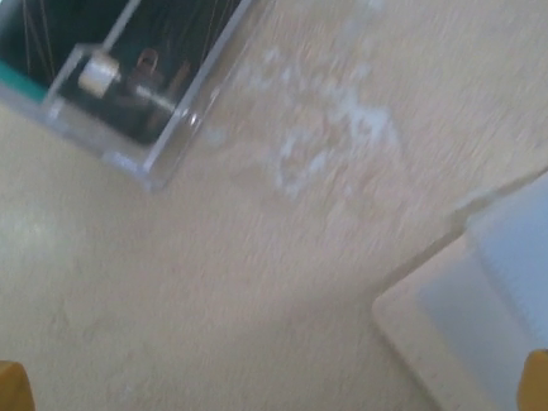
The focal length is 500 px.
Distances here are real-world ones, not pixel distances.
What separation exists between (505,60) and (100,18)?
122 millimetres

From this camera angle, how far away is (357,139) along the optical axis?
0.512ft

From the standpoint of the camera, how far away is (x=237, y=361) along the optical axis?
152 millimetres

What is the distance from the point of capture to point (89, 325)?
0.167 metres

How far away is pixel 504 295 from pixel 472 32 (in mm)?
81

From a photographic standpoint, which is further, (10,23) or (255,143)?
(255,143)

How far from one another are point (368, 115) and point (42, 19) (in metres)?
0.101

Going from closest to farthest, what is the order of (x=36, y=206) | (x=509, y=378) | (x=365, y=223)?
(x=509, y=378), (x=365, y=223), (x=36, y=206)

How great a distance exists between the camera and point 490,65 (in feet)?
0.492

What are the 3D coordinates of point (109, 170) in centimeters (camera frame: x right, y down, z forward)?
(-6.0, -1.3, 17.8)

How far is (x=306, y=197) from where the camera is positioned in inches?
6.16

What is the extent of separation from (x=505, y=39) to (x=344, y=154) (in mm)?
60

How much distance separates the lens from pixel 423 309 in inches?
5.54

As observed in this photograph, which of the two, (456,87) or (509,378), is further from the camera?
(456,87)

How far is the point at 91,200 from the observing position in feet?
0.582

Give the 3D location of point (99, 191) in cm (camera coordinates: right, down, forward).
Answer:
(-6.3, -0.5, 17.7)

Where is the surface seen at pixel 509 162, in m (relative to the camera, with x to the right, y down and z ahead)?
(0.068, -0.012, 0.143)

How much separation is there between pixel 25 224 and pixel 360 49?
0.136 m

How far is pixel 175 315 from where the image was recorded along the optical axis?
160 millimetres

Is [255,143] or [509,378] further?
[255,143]

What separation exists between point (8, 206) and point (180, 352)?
0.091 meters

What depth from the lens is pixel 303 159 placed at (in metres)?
0.159

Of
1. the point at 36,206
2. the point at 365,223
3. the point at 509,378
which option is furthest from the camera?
the point at 36,206
